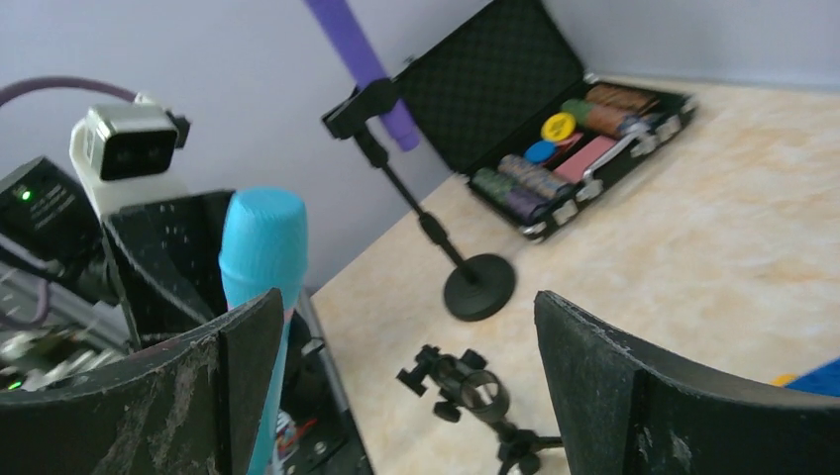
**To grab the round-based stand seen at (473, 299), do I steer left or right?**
Right

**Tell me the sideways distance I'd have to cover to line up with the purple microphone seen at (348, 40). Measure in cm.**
Left: 6.4 centimeters

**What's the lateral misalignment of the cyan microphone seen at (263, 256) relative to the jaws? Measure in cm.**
Left: 7.2 centimeters

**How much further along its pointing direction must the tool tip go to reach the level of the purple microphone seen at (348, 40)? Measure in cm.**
33.1 centimeters

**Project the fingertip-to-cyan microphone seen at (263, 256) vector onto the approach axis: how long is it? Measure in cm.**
4.8 centimeters

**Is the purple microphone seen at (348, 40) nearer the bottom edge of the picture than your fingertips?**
No

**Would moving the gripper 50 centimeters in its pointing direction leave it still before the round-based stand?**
No

